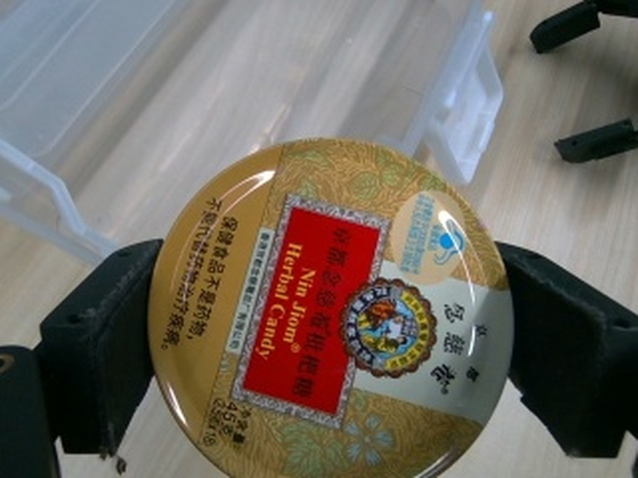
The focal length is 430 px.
Tell me if the spot at pixel column 395, row 116 is farther away than the candy tin seen at column 329, row 307. (Y/N)
Y.
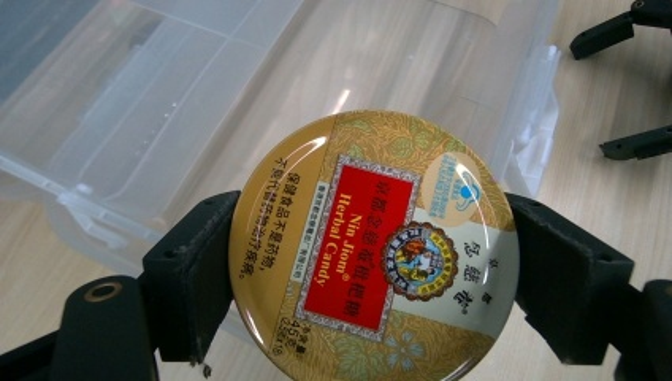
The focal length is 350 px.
Tell me if the round gold candy tin seen at column 373, row 245 is farther away than the spot at pixel column 221, row 42. (Y/N)
N.
